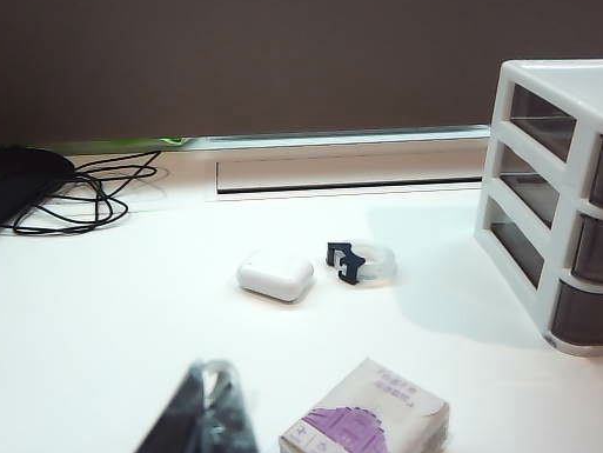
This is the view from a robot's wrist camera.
### Measured only along the gripper's pointing direction, how far away from the fingertips is the small white case at (275,275) (centimetres)?
25.5

### How far apart sideways are the gripper tips and the small white case at (275,275), and in what direction (centimetres)?
1.8 to the right

